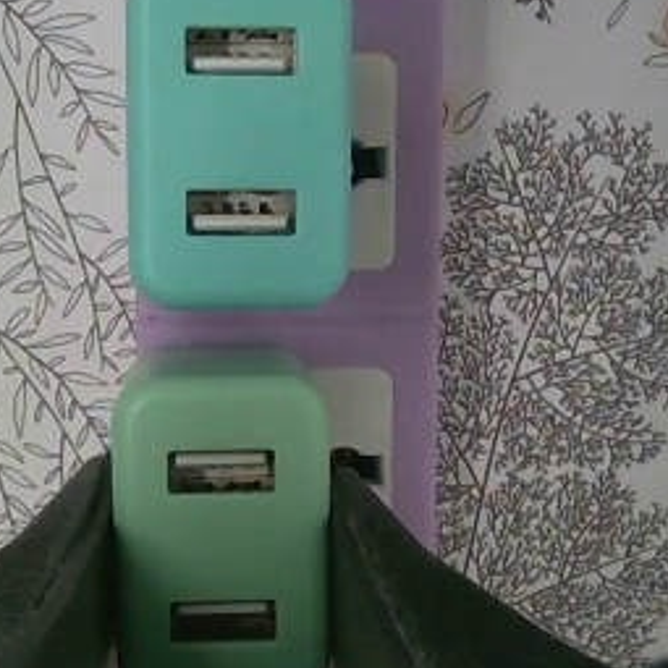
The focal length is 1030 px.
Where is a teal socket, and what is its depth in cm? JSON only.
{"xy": [218, 430], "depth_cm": 12.1}
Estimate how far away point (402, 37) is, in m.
0.160
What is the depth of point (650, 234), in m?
0.197
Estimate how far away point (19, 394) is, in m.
0.194
